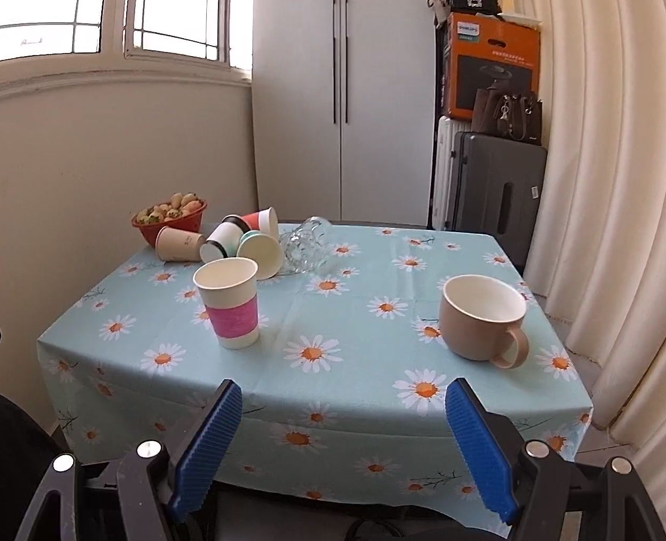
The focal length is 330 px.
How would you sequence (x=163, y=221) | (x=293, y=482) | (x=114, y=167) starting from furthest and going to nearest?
(x=114, y=167), (x=163, y=221), (x=293, y=482)

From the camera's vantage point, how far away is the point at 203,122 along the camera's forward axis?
4.197 ft

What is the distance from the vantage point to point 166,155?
106.8cm

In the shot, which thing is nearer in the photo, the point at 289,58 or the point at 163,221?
the point at 163,221

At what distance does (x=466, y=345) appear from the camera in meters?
0.321

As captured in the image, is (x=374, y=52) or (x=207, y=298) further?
(x=374, y=52)

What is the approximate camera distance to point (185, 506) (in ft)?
0.189

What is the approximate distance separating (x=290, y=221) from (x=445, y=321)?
5.523ft

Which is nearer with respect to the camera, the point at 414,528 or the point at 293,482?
the point at 293,482

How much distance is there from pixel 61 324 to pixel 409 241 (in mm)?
676

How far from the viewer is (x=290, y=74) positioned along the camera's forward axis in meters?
1.546

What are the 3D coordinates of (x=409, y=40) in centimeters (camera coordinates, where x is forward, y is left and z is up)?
(136.1, -38.4, 121.8)

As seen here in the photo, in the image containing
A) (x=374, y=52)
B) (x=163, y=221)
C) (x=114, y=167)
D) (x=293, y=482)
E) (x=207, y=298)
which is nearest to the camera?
(x=207, y=298)

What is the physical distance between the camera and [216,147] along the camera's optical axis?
1.421 m

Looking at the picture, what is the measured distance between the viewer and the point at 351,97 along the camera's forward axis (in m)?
1.565

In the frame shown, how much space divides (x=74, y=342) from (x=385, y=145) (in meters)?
1.644

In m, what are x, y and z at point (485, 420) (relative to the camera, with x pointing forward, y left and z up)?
(0.081, -0.045, -0.043)

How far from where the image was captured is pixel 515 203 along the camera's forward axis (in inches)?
46.46

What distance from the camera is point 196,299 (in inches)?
18.55

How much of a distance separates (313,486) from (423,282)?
0.349 meters

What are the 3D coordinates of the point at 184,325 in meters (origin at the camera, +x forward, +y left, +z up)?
(0.409, 0.204, -0.072)

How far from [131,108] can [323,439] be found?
3.623 feet

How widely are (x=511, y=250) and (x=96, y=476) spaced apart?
1.485 meters
